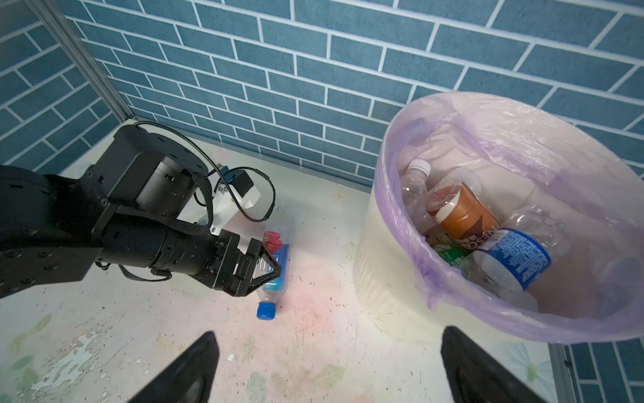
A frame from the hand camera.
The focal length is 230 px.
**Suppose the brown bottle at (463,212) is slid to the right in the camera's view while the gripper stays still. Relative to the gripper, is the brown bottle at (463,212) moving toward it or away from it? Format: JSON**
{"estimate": "away from it"}

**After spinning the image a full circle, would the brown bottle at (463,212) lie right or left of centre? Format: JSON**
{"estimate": "right"}

